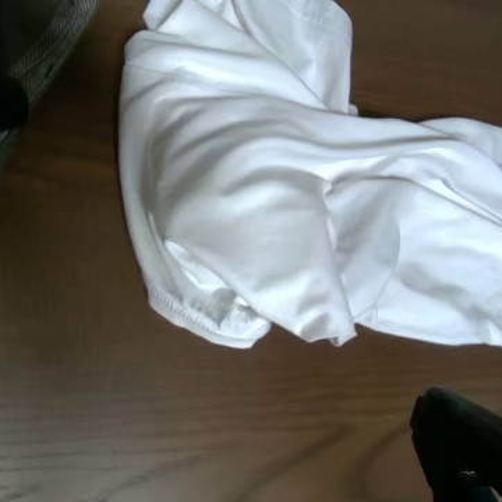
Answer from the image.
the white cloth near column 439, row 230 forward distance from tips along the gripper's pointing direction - 27 cm
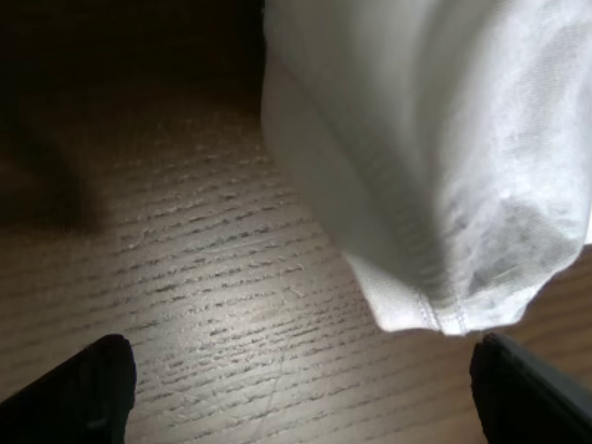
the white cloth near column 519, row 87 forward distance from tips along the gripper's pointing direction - 3 cm
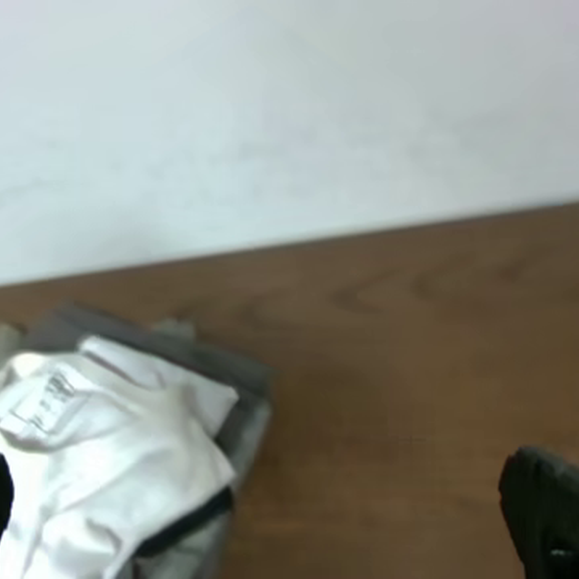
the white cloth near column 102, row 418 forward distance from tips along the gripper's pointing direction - 23 cm
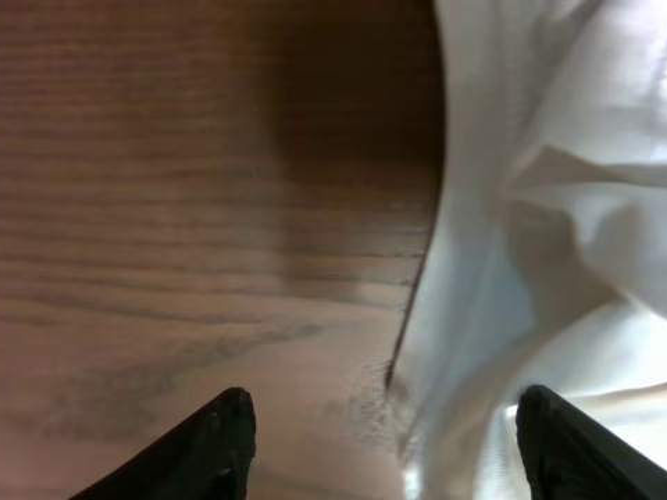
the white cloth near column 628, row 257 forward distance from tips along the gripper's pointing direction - 5 cm
